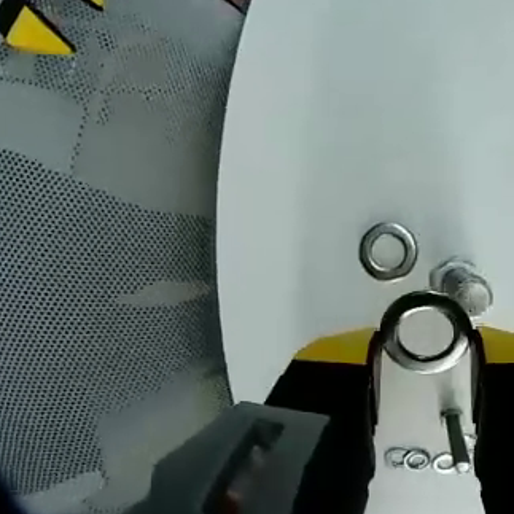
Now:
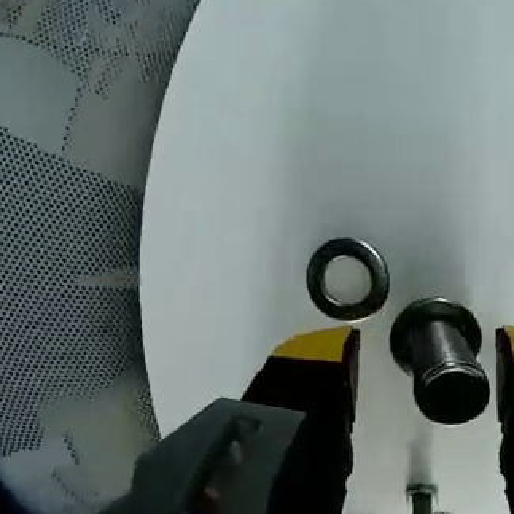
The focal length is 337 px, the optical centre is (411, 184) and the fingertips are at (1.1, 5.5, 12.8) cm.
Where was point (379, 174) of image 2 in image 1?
[403, 176]
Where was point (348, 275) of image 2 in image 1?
[389, 248]
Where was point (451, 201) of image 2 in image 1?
[456, 190]
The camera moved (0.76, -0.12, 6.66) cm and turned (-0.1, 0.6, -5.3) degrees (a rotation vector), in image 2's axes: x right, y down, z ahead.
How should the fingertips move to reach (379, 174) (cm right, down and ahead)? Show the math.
In image 1: (403, 176)
Lens distortion: small
With the camera's turn undone = (403, 176) rotated by (0.1, -0.6, 5.3) degrees = (400, 175)
Parallax in x = 400 − 379 = 21 px
Pixels from centre = 400 − 411 = -11 px
Depth = (focal length × move right − pixels from centre × move ahead) / parallax = (337 × 0.76 − (-11) × 6.66) / 21 = (256.12 − (-73.26)) / 21 = 329.38 / 21 = 15.7 cm
Right of the camera = (x − centre x) × depth / focal length = (379 − 411) × 15.7 / 337 = -1.5 cm
Down from the camera = (y − centre y) × depth / focal length = (174 − 184) × 15.7 / 337 = -0.5 cm
From the fingertips = (right, down, depth) − fingertips = (-1.5, -0.5, 15.7) − (1.1, 5.5, 12.8) = (-2.6, -6.0, 2.9) cm
Between the fingers? no
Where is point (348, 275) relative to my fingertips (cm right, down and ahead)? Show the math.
In image 1: (389, 248)
Lens distortion: small
With the camera's turn undone = (389, 248) rotated by (0.1, -0.6, 5.3) degrees = (380, 245)
Parallax in x = 380 − 348 = 32 px
Pixels from centre = 380 − 411 = -31 px
Depth = (focal length × move right − pixels from centre × move ahead) / parallax = (337 × 0.76 − (-31) × 6.66) / 32 = (256.12 − (-206.46)) / 32 = 462.58 / 32 = 14.5 cm
Right of the camera ≈ -2.8 cm
Down from the camera ≈ 4.1 cm
From the fingertips = (right, down, depth) − fingertips = (-2.8, 4.1, 14.5) − (1.1, 5.5, 12.8) = (-3.9, -1.4, 1.7) cm
Between the fingers? no
